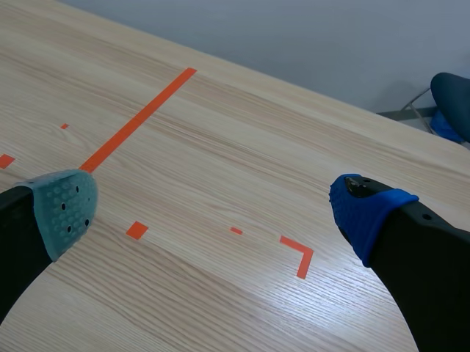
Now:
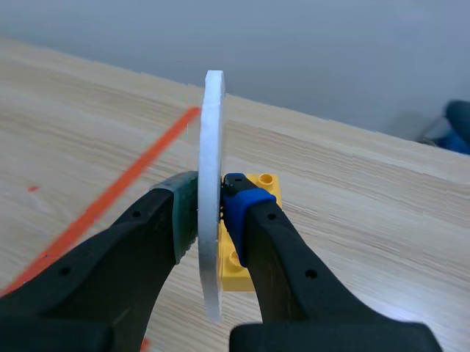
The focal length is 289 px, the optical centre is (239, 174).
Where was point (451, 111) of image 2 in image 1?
[433, 84]
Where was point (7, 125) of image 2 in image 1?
[37, 74]
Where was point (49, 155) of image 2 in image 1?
[74, 101]
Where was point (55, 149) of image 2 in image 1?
[78, 96]
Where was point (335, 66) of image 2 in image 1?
[328, 31]
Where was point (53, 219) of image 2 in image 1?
[82, 149]
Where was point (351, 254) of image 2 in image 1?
[292, 188]
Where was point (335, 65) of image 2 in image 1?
[328, 30]
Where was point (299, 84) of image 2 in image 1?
[293, 47]
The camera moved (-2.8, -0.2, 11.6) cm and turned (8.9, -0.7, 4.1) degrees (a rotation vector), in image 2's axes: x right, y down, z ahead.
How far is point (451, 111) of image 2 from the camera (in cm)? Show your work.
Same point in image 1: (433, 84)
Lens distortion: small
Without the rotation = (433, 84) rotated by (-8.9, 0.7, -4.1) degrees = (425, 118)
Parallax in x = 425 - 451 = -26 px
Pixels from centre = 425 - 239 = 186 px
Depth = (focal length * move right - pixels from centre * move ahead) / parallax = (289 * (-2.8) - 186 * 11.6) / (-26) = (-809.2 - 2157.6) / (-26) = -2966.8 / (-26) = 114.1 cm
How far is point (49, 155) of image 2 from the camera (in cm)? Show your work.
Same point in image 1: (74, 101)
Lens distortion: small
Without the rotation = (74, 101) rotated by (-8.9, 0.7, -4.1) degrees = (79, 159)
Parallax in x = 79 - 49 = 30 px
Pixels from centre = 79 - 239 = -160 px
Depth = (focal length * move right - pixels from centre * move ahead) / parallax = (289 * (-2.8) - (-160) * 11.6) / 30 = (-809.2 - (-1856)) / 30 = 1046.8 / 30 = 34.9 cm
